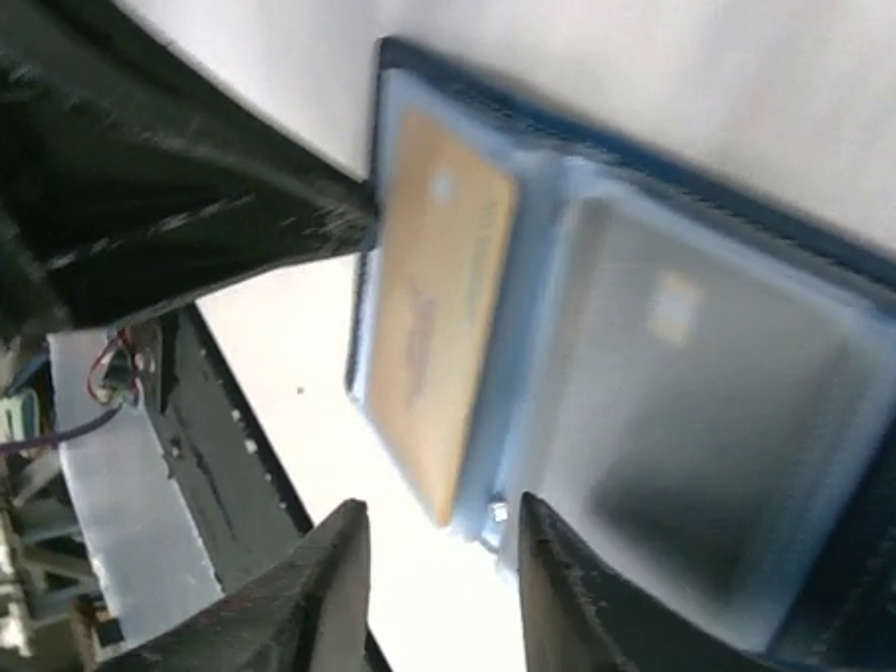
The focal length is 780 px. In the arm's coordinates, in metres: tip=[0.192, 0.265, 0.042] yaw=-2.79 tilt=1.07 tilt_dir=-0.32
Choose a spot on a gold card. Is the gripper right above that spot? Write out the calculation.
Gold card: pixel (452, 203)
Going straight down, the gripper lands at: (542, 486)
Offset right in the image ~ -0.024 m
Offset up in the image ~ 0.057 m
Image right, in the arm's axes = (cos(yaw), sin(yaw)) = (cos(-2.79), sin(-2.79)) = (-0.939, -0.344)
Image up, in the arm's axes = (-sin(yaw), cos(yaw)) = (0.344, -0.939)
Move = offset right * image right + offset up * image up = -0.024 * (-0.939, -0.344) + 0.057 * (0.344, -0.939) = (0.042, -0.045) m
Target = tip + move = (0.192, 0.265) + (0.042, -0.045) = (0.234, 0.220) m
Distance to move = sqrt(0.042**2 + (-0.045)**2) = 0.062 m
Lined up (within 0.02 m)? 0.062 >= 0.02, so no
